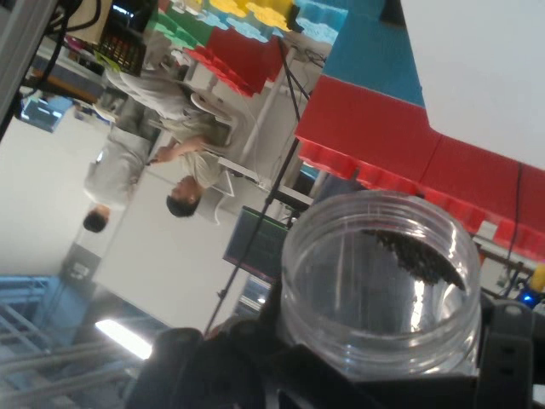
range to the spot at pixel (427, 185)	3.3 ft
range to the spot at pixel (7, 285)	17.4 ft
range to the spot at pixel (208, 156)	9.6 ft
